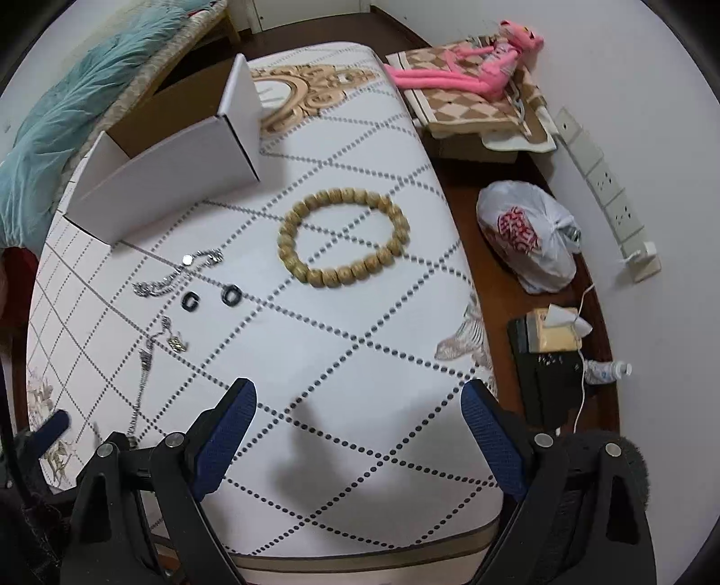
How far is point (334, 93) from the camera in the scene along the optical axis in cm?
22.3

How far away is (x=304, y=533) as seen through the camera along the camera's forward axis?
0.12 m

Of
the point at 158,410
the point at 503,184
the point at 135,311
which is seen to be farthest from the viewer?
the point at 503,184

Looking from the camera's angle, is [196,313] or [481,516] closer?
[481,516]

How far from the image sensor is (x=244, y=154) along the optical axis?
0.16 m

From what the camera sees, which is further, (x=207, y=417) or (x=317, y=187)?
(x=317, y=187)

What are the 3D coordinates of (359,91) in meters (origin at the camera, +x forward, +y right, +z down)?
(0.221, 0.001, -0.218)

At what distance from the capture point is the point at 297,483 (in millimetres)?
135

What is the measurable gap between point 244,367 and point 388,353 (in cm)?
8.6

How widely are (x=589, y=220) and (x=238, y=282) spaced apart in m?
0.74

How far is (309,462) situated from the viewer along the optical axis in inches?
5.46

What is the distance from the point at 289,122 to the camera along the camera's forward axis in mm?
212

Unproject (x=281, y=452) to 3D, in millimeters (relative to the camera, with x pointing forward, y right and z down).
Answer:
(141, -44, 85)

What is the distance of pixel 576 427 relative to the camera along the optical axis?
1.575 feet

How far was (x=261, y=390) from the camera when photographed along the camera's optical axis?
151 millimetres

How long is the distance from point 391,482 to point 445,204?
18.3cm

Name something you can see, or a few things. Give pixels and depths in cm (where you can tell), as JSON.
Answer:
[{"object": "silver bracelet", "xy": [179, 274]}, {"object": "white box", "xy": [171, 166], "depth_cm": 14.5}, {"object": "table", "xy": [360, 405], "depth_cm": 14.6}, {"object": "pink toy", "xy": [473, 67]}, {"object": "big wooden bead bracelet", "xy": [344, 234]}, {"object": "white bag", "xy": [526, 234], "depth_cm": 46.0}]

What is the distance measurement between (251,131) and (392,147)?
0.12m
